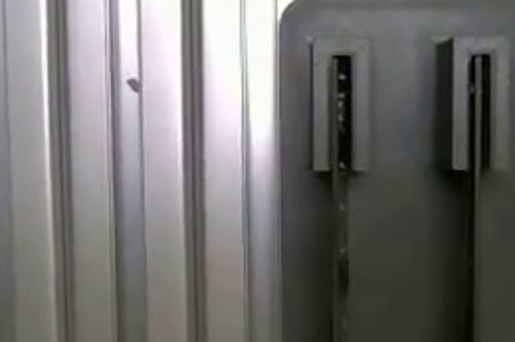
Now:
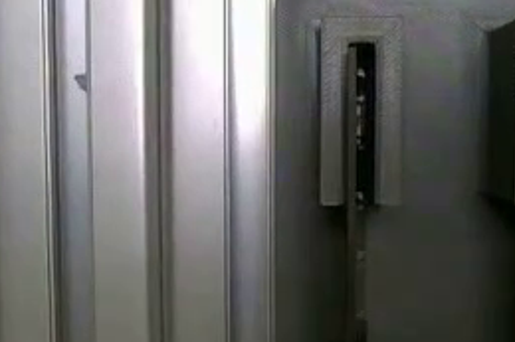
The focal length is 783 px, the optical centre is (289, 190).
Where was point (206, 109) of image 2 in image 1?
[228, 108]
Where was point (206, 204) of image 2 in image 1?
[230, 176]
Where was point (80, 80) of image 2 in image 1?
[133, 85]
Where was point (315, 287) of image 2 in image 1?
[312, 236]
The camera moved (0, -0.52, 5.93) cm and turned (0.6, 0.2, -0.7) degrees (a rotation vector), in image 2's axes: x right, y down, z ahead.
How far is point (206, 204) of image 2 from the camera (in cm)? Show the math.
In image 1: (230, 176)
Lens distortion: small
Corrected for the turn = (230, 176) rotated by (-0.6, -0.2, 0.7) degrees = (227, 183)
Parallax in x = 227 − 206 = 21 px
Pixels from centre = 227 − 289 = -62 px
Depth = (focal length × move right − pixels from centre × move ahead) / parallax = (783 × 0 − (-62) × 5.93) / 21 = (0 − (-367.66)) / 21 = 367.66 / 21 = 17.5 cm
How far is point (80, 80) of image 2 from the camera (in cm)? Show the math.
In image 1: (133, 85)
Lens distortion: small
Corrected for the turn = (133, 85) rotated by (-0.6, -0.2, 0.7) degrees = (132, 91)
Parallax in x = 132 − 80 = 52 px
Pixels from centre = 132 − 289 = -157 px
Depth = (focal length × move right − pixels from centre × move ahead) / parallax = (783 × 0 − (-157) × 5.93) / 52 = (0 − (-931.01)) / 52 = 931.01 / 52 = 17.9 cm
